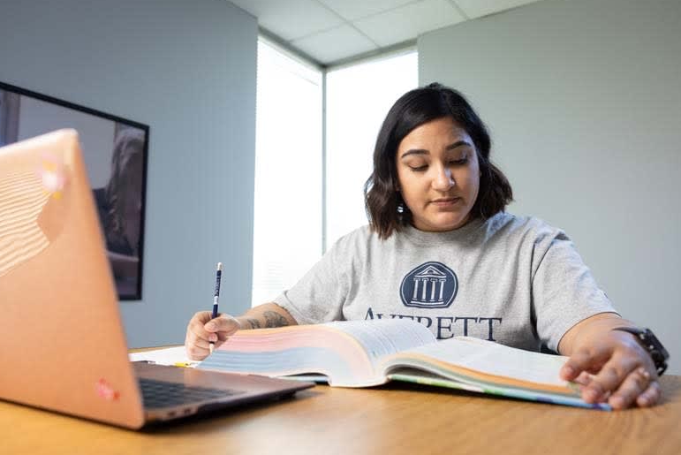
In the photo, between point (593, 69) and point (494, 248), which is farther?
point (593, 69)

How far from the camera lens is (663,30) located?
2825 millimetres

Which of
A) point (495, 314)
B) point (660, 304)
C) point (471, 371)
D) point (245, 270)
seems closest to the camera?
point (471, 371)

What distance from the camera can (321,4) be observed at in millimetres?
3238

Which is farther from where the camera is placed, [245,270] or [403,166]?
[245,270]

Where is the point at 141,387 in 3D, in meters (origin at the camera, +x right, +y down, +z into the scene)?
(-0.20, 0.16, 0.55)

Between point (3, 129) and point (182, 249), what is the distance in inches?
39.4

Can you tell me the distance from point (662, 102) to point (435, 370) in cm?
280

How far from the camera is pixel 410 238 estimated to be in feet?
4.35

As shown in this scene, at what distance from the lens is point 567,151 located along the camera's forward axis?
304 centimetres

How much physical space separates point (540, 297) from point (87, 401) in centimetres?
88

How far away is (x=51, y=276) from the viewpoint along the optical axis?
1.35 ft

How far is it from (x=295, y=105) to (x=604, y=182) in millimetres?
2072

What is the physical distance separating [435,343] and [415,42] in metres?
3.28

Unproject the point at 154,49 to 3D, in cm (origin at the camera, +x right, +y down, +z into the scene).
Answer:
(-92, -88, 270)

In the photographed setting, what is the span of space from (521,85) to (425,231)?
7.37ft

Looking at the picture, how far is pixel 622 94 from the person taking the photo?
9.58 feet

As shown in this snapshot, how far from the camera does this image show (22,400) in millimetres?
517

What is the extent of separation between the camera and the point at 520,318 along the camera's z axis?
1129 millimetres

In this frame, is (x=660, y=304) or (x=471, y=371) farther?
(x=660, y=304)

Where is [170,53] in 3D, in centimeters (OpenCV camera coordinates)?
(-87, -89, 280)

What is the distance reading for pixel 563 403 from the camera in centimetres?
56

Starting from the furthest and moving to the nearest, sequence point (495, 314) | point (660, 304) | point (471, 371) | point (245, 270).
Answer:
1. point (245, 270)
2. point (660, 304)
3. point (495, 314)
4. point (471, 371)
